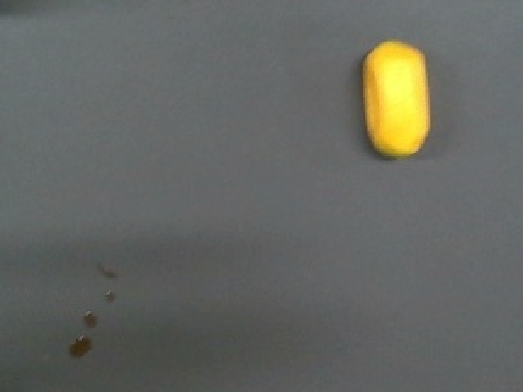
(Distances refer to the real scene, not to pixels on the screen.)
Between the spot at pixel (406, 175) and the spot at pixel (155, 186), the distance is 19.8 centimeters.
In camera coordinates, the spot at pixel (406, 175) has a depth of 50.8 centimeters.
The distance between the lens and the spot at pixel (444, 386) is 54.3 centimeters.
